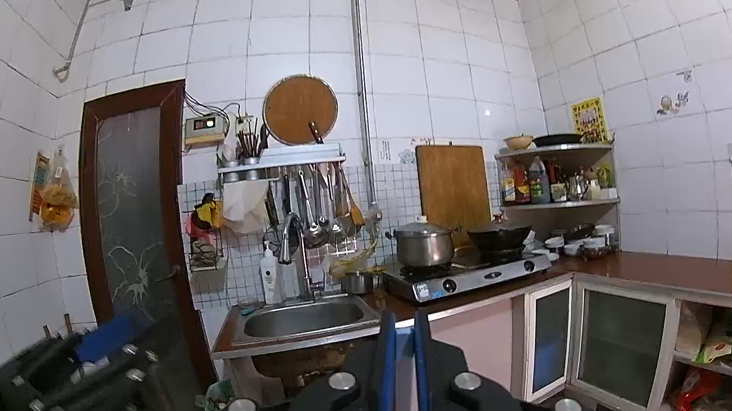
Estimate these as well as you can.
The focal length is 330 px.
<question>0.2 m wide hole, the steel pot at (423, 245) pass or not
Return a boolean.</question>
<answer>false</answer>
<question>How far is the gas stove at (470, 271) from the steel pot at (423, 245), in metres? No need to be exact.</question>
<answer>0.23 m</answer>
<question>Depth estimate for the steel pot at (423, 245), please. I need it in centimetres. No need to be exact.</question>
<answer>131 cm</answer>
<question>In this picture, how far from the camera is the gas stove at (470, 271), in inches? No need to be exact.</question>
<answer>52 in</answer>
